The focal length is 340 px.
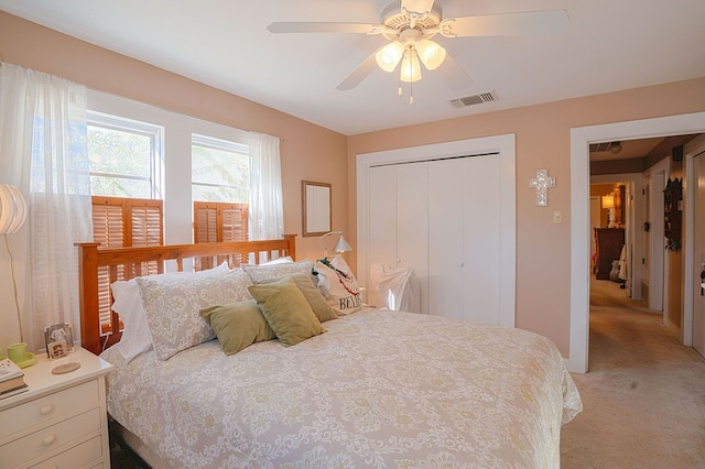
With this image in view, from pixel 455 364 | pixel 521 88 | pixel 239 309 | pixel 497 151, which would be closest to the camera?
pixel 455 364

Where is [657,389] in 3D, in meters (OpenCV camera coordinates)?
(2.48, 1.26, 2.79)

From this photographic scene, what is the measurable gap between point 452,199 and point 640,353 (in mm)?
2487

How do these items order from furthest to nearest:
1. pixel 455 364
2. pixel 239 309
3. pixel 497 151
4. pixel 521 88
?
pixel 497 151
pixel 521 88
pixel 239 309
pixel 455 364

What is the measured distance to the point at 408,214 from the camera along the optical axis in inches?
155

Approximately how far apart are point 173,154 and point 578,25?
2678 millimetres

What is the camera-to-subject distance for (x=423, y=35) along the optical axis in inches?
65.2

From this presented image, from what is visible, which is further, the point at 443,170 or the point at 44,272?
the point at 443,170

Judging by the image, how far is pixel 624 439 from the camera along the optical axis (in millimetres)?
2158

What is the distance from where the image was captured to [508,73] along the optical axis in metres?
2.53

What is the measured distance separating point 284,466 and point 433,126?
343 centimetres

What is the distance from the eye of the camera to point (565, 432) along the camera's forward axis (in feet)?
7.37

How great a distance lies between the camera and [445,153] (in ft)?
12.0

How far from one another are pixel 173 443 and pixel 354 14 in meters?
2.21

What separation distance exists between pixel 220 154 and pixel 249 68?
765mm

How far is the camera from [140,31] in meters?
1.95

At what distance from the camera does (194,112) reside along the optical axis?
8.56ft

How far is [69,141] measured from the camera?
189 cm

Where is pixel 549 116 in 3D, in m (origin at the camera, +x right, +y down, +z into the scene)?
(1.81, -1.09, 3.14)

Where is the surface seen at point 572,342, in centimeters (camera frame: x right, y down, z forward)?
(199, 98, 310)

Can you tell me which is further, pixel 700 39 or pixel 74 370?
pixel 700 39

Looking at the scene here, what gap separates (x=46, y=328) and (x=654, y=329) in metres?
5.97

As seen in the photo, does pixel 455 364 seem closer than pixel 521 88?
Yes
